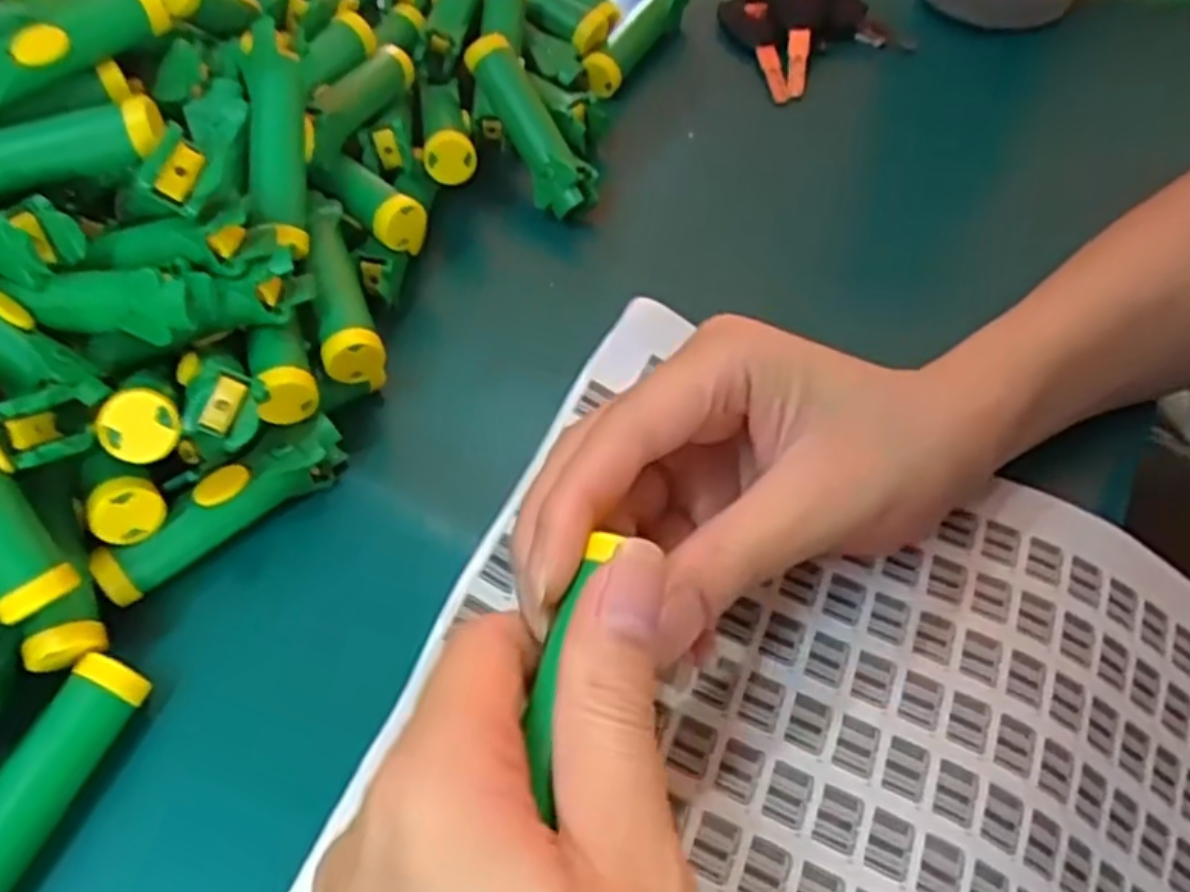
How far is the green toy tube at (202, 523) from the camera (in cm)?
28.5
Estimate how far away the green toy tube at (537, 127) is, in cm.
37.6
